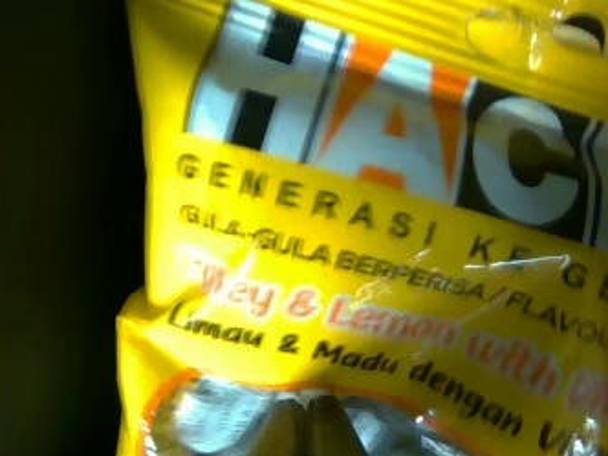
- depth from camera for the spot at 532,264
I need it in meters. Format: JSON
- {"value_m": 0.081}
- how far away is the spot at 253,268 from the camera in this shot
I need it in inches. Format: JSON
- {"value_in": 3.3}
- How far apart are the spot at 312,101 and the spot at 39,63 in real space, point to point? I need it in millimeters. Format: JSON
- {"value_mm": 38}
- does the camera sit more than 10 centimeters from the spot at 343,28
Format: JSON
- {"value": false}
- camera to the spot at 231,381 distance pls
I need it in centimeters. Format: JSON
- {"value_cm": 8.9}
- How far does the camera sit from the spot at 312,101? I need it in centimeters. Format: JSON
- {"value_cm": 8.2}
